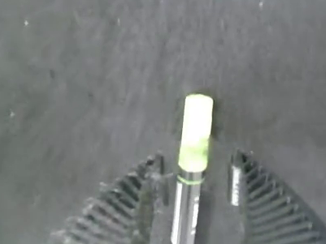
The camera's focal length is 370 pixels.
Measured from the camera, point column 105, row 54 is 13.3 cm away.
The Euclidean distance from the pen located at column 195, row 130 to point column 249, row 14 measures 4.3 cm.
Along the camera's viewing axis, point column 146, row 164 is 11.9 cm out.
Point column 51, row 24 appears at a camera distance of 13.1 cm.
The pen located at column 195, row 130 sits 12.7 cm from the camera.
